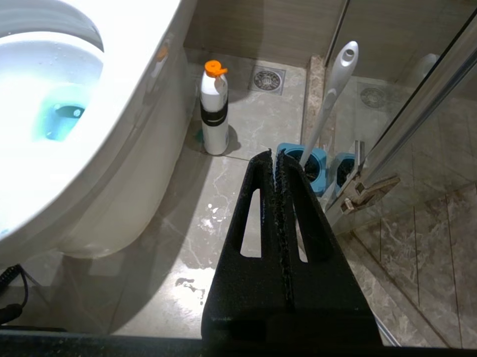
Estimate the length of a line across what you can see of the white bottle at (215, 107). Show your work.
Physical size ~ 5.8 cm
Edges: (201, 107), (228, 107)
Size in pixels = 228 - 201 = 27 px
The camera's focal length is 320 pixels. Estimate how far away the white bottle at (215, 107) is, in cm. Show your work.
Depth = focal length * physical size / size in pixels = 320 * 5.8 / 27 = 68.7 cm
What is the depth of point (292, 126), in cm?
89.1
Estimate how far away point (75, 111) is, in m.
0.61
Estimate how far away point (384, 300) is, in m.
0.64
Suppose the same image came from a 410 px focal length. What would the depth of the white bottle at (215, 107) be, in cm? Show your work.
Depth = focal length * physical size / size in pixels = 410 * 5.8 / 27 = 88.1 cm
